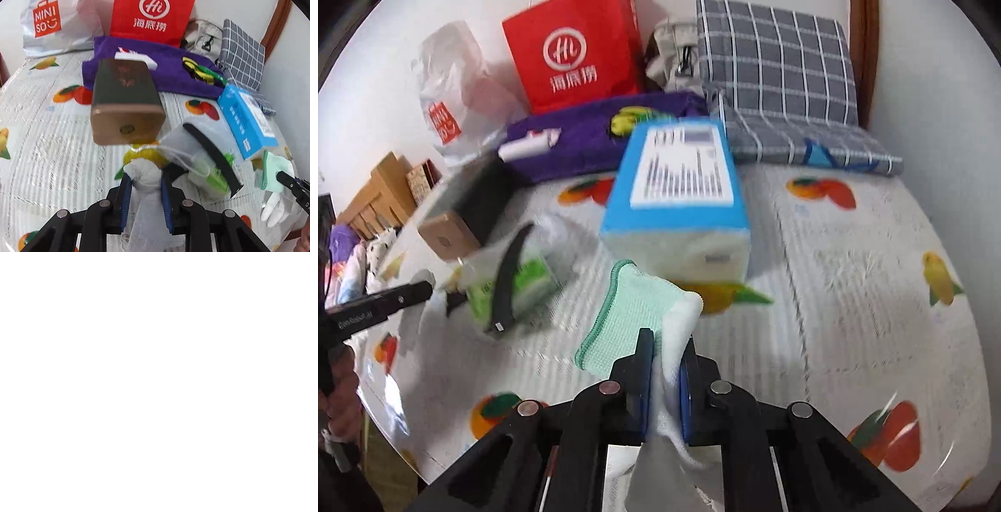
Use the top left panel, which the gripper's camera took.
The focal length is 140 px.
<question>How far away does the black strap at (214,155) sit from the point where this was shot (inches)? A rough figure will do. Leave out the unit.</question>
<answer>7</answer>
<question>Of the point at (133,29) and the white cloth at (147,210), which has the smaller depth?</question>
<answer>white cloth at (147,210)</answer>
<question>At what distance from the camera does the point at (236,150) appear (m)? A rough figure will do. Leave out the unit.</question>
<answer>0.23</answer>
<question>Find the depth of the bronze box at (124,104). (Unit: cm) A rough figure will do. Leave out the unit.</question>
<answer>14</answer>
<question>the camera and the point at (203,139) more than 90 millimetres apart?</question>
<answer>Yep.</answer>
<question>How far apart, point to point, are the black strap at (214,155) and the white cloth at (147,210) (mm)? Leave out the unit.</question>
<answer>120</answer>
